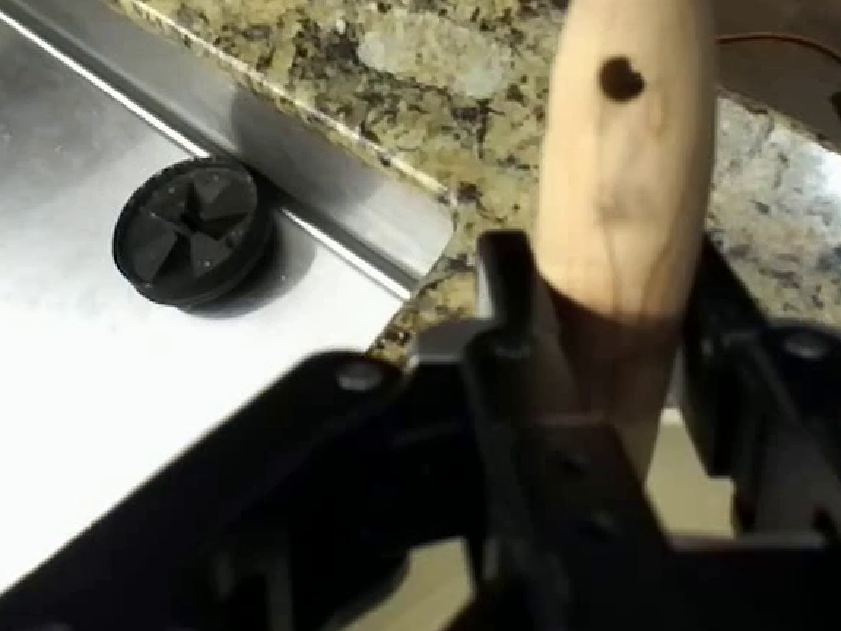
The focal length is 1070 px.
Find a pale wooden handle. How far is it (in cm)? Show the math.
Position in the image: (628, 149)
Opposite edges: (540, 175), (709, 194)
Size in the image = sqrt((709 - 540)**2 + (194 - 175)**2) = 170 px
Real size ~ 2.2 cm
Depth = focal length * real size / size in the image = 1070 * 2.2 / 170 = 13.8 cm
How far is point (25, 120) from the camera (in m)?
0.644
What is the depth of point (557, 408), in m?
0.121
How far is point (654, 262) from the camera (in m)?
0.144
